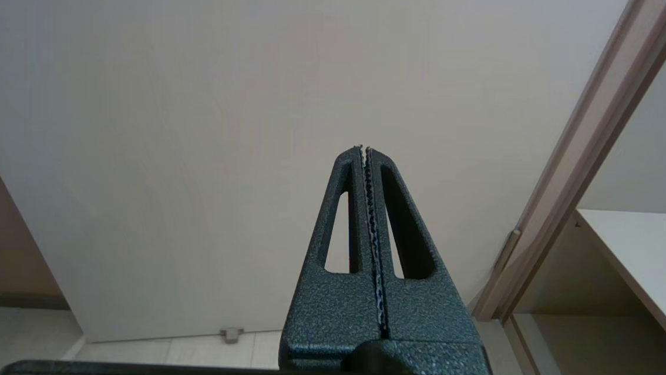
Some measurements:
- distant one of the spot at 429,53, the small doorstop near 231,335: the small doorstop near 231,335
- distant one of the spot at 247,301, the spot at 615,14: the spot at 247,301
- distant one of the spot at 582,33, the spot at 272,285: the spot at 272,285
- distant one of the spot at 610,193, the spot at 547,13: the spot at 610,193
